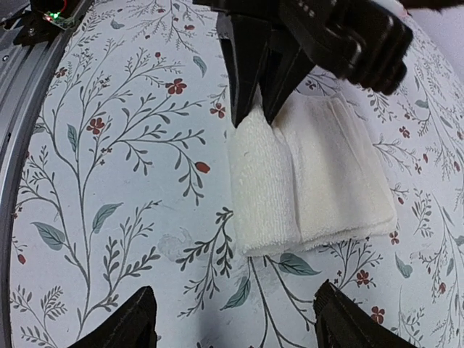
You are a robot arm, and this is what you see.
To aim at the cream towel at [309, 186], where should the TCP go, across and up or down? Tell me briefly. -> 5.1 cm to the right and 0.9 cm up should do it.
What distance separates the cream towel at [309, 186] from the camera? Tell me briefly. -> Maybe 16.3 cm.
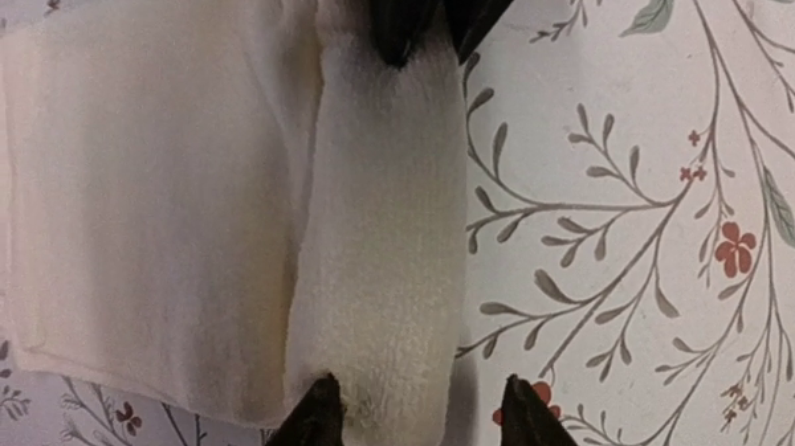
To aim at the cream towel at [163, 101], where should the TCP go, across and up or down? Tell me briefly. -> 7.8 cm to the left and 5.5 cm up should do it.
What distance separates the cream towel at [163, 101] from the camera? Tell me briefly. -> Maybe 12.0 cm.
